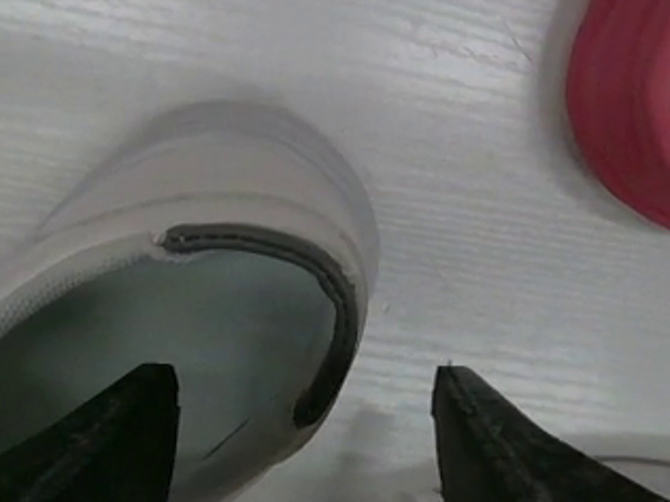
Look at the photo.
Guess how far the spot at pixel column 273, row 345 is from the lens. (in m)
That's 0.213 m.
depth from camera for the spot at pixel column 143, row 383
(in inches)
That's 5.3 in.
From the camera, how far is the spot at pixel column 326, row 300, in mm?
About 141 mm from the camera.
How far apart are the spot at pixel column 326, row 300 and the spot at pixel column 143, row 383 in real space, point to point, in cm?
Around 3.3 cm, point to point.
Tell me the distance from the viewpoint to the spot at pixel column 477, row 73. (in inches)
Maybe 8.4 in.
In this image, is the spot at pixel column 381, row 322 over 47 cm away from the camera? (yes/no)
No
